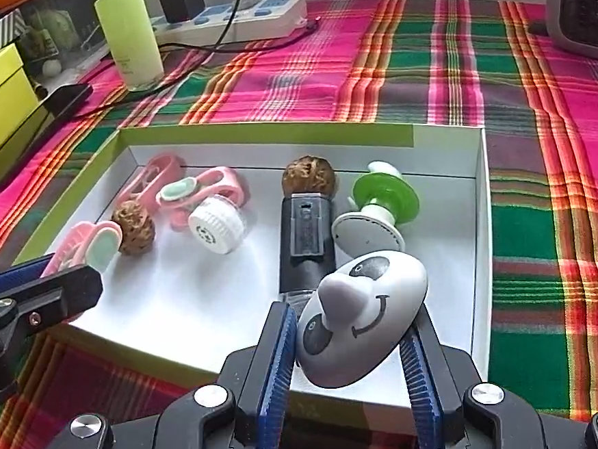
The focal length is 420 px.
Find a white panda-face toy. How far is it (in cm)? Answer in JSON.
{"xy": [360, 324], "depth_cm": 10.4}
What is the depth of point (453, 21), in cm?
40.3
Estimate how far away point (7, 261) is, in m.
0.240
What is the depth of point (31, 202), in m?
0.288
